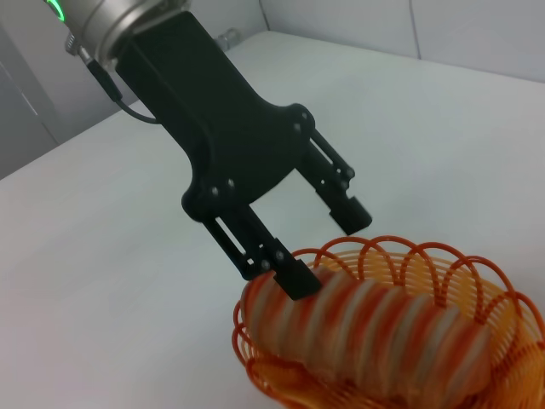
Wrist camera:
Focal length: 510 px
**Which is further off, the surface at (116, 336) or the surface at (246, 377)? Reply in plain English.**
Of the surface at (116, 336) and the surface at (246, 377), the one farther from the camera is the surface at (116, 336).

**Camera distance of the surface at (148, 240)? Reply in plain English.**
From the viewpoint of this photo, the surface at (148, 240) is 65.2 centimetres away.

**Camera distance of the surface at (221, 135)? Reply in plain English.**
Looking through the camera, the surface at (221, 135) is about 25.4 centimetres away.

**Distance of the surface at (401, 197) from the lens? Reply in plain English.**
Measured from the camera, the surface at (401, 197) is 55.9 centimetres away.

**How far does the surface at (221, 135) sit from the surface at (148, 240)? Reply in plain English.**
The estimated distance from the surface at (221, 135) to the surface at (148, 240) is 42.8 centimetres.

